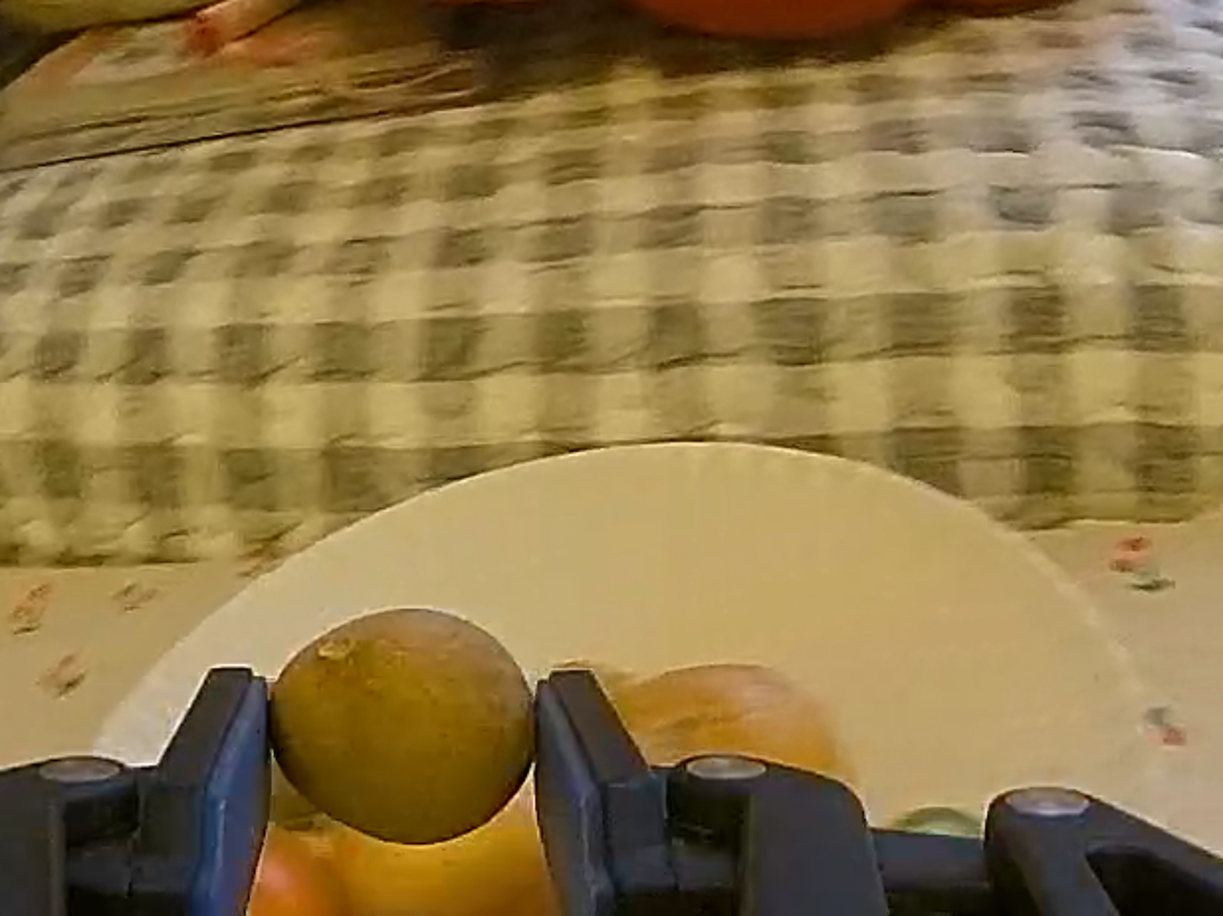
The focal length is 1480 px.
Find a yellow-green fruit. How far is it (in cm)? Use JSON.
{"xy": [403, 730], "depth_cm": 13.6}
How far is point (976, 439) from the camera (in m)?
0.342
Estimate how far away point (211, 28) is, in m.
0.580
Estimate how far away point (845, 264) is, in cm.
36.5
